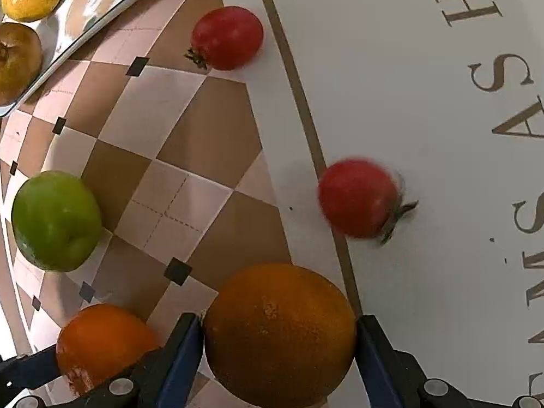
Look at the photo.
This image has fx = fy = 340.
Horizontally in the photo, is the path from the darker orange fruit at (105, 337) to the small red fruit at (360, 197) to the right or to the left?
right
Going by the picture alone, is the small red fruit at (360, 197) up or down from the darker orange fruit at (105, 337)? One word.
up
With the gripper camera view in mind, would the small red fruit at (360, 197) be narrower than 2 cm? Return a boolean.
false
